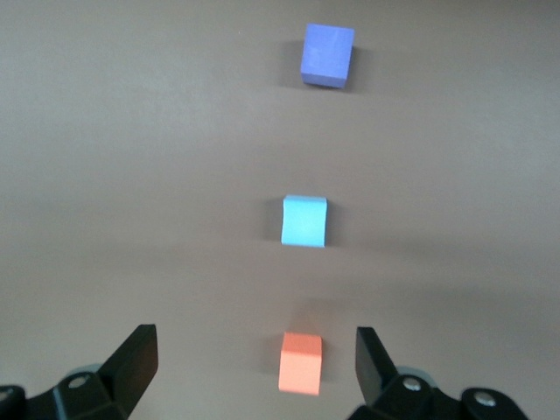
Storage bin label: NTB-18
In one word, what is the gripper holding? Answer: Nothing
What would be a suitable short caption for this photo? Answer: Three colourful blocks sit in a rough line on a plain grey surface in front of a black gripper.
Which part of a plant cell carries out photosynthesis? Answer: Photosynthesis takes place in the chloroplasts.
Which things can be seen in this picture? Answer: An orange block, a light blue block, a darker blue block and two black gripper fingers are in view on a grey surface.
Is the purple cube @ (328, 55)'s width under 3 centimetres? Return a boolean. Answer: False
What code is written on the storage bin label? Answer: The storage bin label reads NTB-18.
